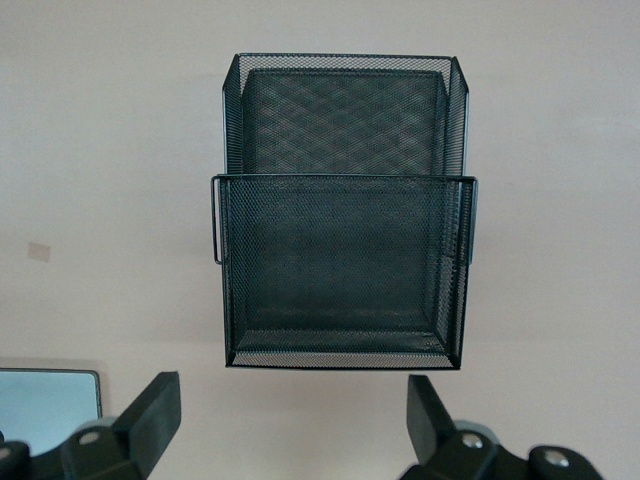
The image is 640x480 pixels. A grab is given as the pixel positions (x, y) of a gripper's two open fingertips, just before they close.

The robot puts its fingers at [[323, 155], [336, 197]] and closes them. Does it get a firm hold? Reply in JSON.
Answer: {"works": true}

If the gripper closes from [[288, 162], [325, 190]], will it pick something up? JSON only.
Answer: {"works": false, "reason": "slips"}

